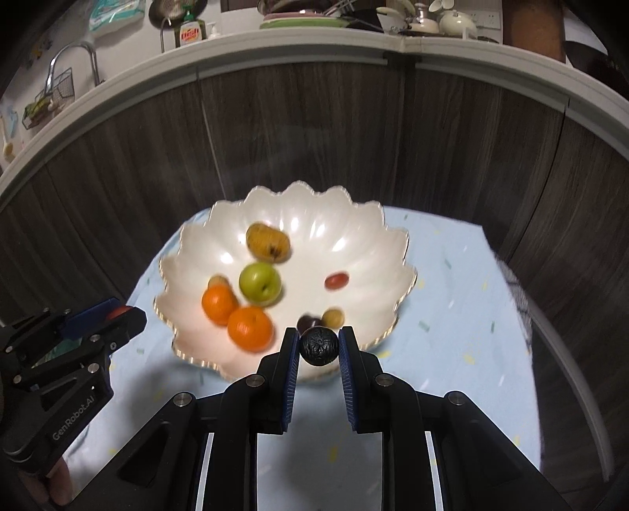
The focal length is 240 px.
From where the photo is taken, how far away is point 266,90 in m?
0.36

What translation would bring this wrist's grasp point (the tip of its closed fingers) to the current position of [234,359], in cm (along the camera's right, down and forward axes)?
(-8.2, 4.9, 8.4)

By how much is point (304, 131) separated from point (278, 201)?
0.704 feet

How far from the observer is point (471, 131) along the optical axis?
0.32 metres

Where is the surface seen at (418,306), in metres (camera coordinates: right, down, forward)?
(0.120, 0.042, 0.270)

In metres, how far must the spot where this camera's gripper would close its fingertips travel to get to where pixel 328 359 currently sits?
0.02

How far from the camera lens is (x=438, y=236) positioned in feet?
1.15

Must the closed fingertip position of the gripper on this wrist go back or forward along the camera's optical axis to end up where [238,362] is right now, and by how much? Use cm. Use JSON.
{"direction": "forward", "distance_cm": 8.3}

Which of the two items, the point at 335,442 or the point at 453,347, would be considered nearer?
the point at 335,442

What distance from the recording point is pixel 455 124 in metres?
0.35

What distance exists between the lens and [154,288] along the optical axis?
11.67 inches

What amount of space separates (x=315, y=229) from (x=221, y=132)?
0.28 metres

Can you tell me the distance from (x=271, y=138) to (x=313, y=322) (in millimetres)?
386

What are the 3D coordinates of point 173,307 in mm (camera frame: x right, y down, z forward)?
(-152, 38, 220)

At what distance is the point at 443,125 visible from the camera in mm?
376

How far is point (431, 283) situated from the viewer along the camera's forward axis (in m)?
0.29

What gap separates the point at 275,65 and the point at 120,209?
0.43 meters

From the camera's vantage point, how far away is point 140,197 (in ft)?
1.29

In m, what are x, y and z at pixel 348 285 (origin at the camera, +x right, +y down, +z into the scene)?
(0.036, 0.018, 0.289)

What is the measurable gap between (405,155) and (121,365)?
70.1 centimetres

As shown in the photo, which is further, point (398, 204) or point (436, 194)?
point (398, 204)

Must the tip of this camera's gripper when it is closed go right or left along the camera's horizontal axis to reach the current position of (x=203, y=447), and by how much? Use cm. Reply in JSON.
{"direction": "left", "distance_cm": 3.7}

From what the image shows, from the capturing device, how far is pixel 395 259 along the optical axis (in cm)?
25.6

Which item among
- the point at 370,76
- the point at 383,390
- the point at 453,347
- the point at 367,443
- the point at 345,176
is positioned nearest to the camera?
the point at 383,390

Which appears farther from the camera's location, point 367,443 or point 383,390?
point 367,443

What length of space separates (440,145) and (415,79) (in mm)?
169

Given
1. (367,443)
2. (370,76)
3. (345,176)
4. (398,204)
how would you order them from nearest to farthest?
(367,443) → (370,76) → (345,176) → (398,204)
